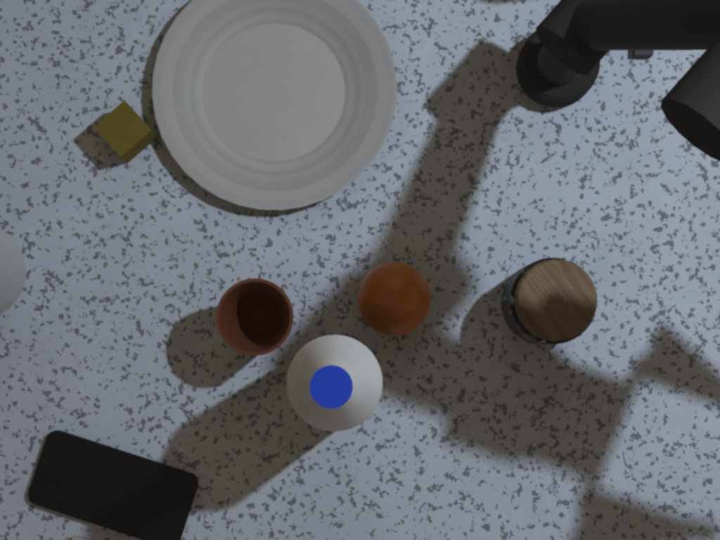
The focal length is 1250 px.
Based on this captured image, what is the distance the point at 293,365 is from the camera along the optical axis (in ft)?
3.21

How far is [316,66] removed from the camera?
1.19m

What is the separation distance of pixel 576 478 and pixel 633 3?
46.8cm

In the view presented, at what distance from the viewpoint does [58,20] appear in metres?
1.19

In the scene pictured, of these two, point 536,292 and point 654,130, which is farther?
point 654,130

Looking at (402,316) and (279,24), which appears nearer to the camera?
(402,316)

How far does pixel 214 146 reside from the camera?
1178 millimetres

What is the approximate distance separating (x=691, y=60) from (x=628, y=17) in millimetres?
312

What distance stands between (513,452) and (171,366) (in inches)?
12.99

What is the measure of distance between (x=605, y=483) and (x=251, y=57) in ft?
1.71

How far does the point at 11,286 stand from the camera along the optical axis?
3.734ft

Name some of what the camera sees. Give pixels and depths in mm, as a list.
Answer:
- jar [549, 301]: 1080 mm
- plate [274, 98]: 1185 mm

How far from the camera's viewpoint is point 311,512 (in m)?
1.16

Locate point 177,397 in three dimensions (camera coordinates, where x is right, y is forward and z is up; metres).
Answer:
(-0.171, 1.171, -0.119)

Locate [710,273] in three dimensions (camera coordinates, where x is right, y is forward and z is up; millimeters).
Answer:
(330, 1179, -4)

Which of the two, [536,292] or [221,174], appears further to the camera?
[221,174]

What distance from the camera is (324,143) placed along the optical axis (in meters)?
1.18

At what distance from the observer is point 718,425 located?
116.9cm
